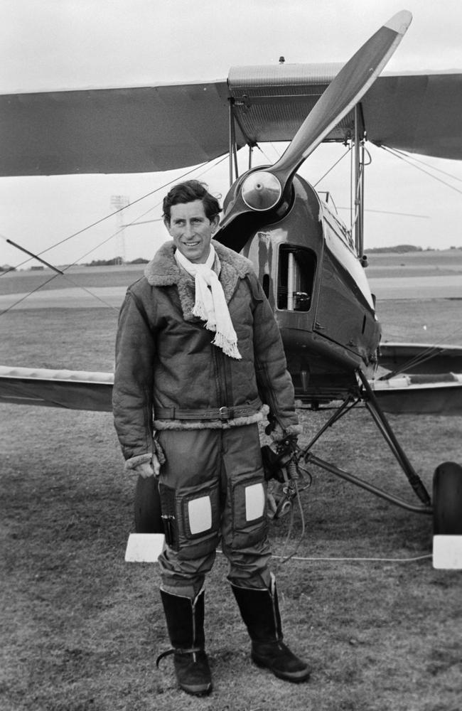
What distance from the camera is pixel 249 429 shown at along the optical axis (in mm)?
2377

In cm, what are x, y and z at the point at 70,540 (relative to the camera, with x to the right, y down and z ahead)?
(-86, 99, 372)

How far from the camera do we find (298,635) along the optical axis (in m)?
2.64

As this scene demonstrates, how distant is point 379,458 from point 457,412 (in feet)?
3.77

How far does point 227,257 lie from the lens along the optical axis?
7.98 feet

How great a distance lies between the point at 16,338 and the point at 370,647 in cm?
1293

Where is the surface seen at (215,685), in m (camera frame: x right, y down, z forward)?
(-0.05, 1.10, 2.31)

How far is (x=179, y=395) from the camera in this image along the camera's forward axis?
229 centimetres

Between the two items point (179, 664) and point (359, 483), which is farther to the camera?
point (359, 483)

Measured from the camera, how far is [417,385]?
426cm

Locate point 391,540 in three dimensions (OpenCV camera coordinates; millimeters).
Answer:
(835, 964, 3611)

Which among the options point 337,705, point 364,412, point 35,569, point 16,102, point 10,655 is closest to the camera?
point 337,705

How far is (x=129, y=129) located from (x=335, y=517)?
3427 mm

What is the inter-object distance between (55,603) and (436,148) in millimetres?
4964

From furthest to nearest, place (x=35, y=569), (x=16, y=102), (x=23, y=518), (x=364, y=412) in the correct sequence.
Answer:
(x=364, y=412)
(x=16, y=102)
(x=23, y=518)
(x=35, y=569)

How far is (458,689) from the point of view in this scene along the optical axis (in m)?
2.21

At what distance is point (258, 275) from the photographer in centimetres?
302

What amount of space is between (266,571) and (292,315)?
3.68 feet

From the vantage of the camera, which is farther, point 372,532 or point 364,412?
point 364,412

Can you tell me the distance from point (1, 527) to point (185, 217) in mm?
2483

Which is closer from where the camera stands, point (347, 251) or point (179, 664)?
point (179, 664)

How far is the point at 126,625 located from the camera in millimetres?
2754

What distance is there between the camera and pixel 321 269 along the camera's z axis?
3.09 metres
